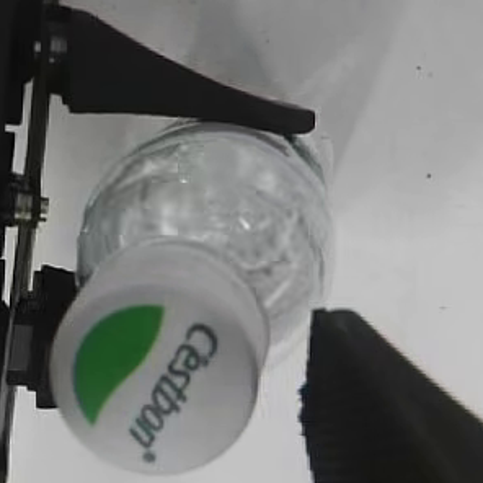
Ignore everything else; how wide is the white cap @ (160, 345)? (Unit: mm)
I'd estimate 32 millimeters.
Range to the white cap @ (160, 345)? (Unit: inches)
I'd say 4.8 inches.
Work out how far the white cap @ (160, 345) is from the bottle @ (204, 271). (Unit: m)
My estimate is 0.013 meters.
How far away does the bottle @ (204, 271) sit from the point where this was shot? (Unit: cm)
That's 12.4 centimeters.
